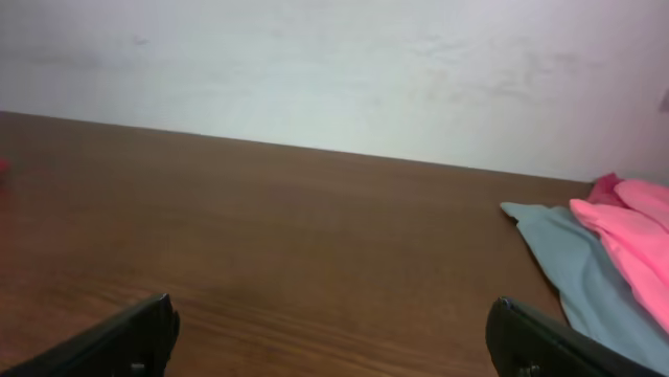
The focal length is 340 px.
Query: Let me check the distance from the point at column 474, row 176 to the point at column 146, row 148.
Options: 59.0 cm | 104.6 cm | 185.7 cm
Result: 59.0 cm
Query: The point at column 575, row 84 — depth?
Options: 51.4 cm | 112.3 cm | 23.5 cm | 245.5 cm
Result: 51.4 cm
Query: Say whether the point at column 501, row 313 is located less than 5 cm from the camera that shot this.
Options: Yes | No
Result: No
Query: Find the depth of the point at column 146, row 148.
Options: 13.7 cm | 133.8 cm | 62.6 cm | 29.3 cm
Result: 62.6 cm
Query: Distance from camera: which is greater, the point at column 23, row 356 or the point at column 474, row 176?
Options: the point at column 23, row 356 | the point at column 474, row 176
Result: the point at column 474, row 176
Query: I want to know how far the point at column 349, row 234 is from the camera.
Options: 41.8 cm | 78.2 cm | 146.1 cm
Result: 41.8 cm
Query: Camera-to-point at column 138, row 285 range?
Options: 15.6 cm | 7.3 cm | 33.1 cm
Result: 33.1 cm
Query: Give me the direct distance from the point at column 349, row 234 to the point at column 23, row 356.
Options: 80.4 cm | 128.6 cm | 31.4 cm | 50.3 cm
Result: 31.4 cm
